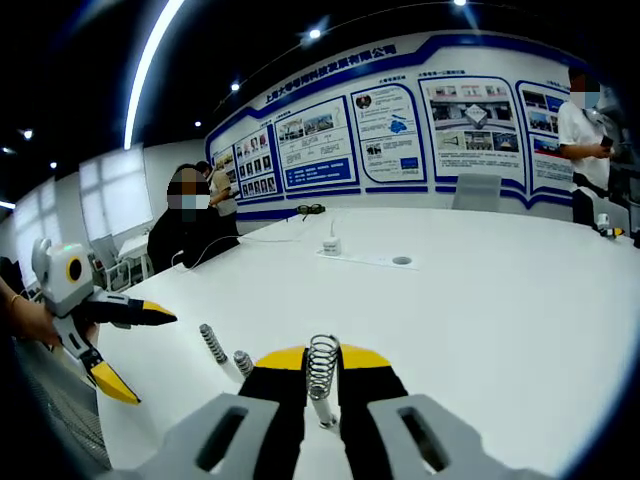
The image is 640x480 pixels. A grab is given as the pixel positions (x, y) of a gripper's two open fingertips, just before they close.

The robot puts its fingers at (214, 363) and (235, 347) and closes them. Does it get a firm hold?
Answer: No

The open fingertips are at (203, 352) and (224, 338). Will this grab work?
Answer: Yes

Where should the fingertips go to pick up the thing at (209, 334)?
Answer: [[193, 355], [233, 334]]

